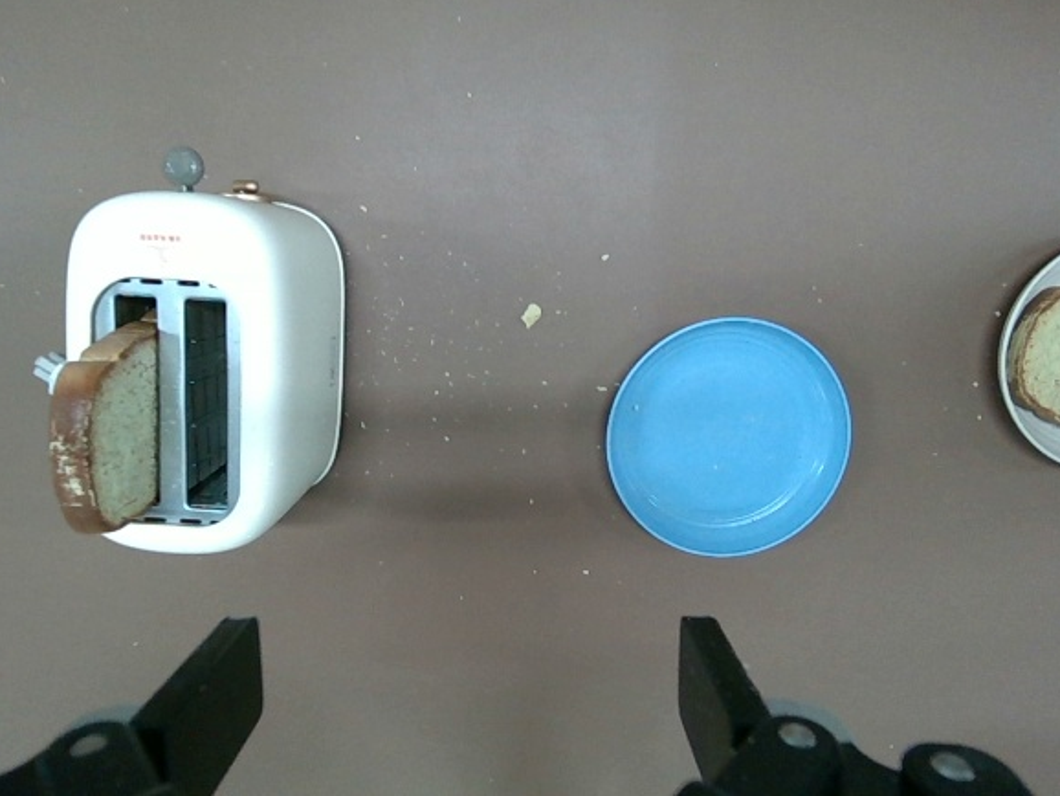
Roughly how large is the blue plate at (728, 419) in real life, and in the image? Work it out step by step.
Real size ≈ 19.6 cm
Edge pixels: (607, 436), (850, 436)
Size in the image = 850 - 607 = 243 px
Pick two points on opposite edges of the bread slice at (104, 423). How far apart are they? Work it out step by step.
Real size ≈ 10.3 cm
Edge pixels: (104, 338), (104, 530)
Size in the image = 530 - 338 = 192 px
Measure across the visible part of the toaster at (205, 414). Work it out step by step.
Real size ≈ 21.6 cm
Edge pixels: (205, 193), (205, 552)
Size in the image = 552 - 193 = 359 px
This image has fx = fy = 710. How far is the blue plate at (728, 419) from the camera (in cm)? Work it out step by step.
Depth = focal length · real size / size in the image = 710 · 19.6 / 243 = 57.3 cm
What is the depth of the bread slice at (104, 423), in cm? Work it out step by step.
Depth = focal length · real size / size in the image = 710 · 10.3 / 192 = 38.1 cm
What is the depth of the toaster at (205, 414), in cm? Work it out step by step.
Depth = focal length · real size / size in the image = 710 · 21.6 / 359 = 42.7 cm
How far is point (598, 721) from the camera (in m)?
0.630
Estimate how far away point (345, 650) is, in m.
0.619
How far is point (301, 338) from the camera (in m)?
0.458
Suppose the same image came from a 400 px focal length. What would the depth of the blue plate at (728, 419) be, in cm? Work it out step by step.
Depth = focal length · real size / size in the image = 400 · 19.6 / 243 = 32.3 cm
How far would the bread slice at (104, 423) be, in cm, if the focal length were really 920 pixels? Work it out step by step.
Depth = focal length · real size / size in the image = 920 · 10.3 / 192 = 49.4 cm
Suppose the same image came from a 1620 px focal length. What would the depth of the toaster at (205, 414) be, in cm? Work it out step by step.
Depth = focal length · real size / size in the image = 1620 · 21.6 / 359 = 97.5 cm
